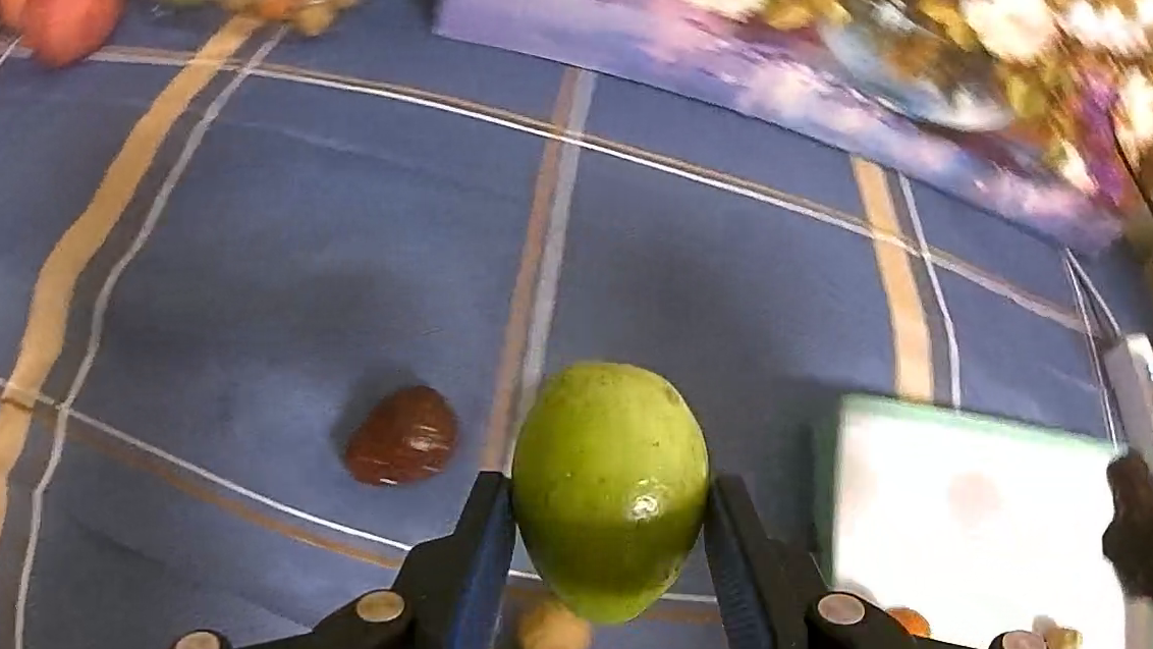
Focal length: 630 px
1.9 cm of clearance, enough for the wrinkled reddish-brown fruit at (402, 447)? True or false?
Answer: False
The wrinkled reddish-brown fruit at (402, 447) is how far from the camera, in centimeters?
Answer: About 21.2 cm
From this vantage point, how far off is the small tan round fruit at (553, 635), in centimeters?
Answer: About 19.7 cm
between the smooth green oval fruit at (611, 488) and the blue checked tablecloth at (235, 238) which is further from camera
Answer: The blue checked tablecloth
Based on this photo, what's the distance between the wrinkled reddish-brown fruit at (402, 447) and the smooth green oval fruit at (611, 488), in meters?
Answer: About 0.133 m
